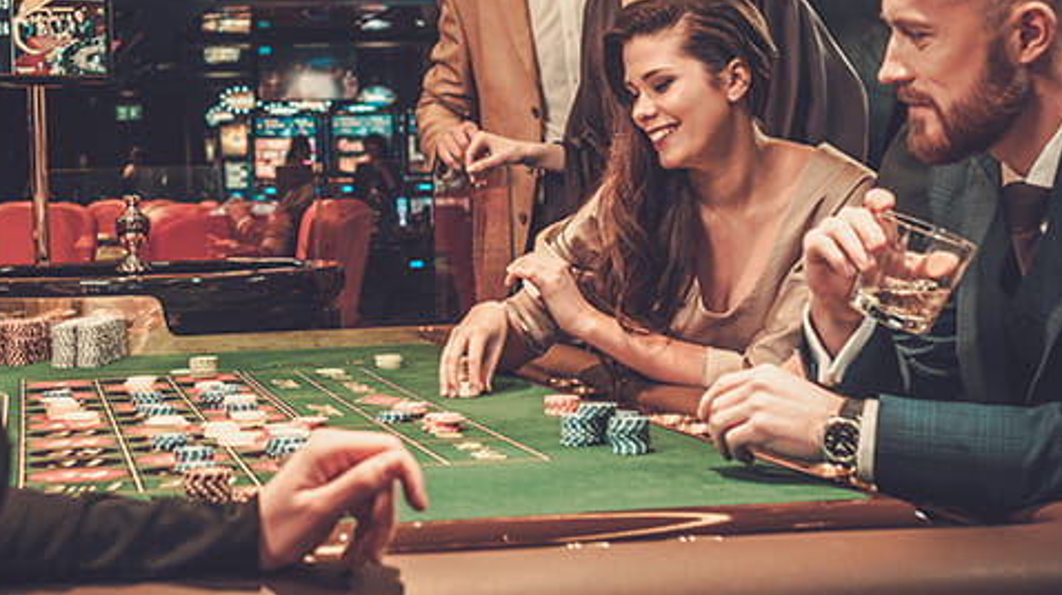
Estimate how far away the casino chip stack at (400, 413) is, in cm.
230.9
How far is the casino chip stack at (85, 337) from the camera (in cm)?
305.8
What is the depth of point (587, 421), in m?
2.055
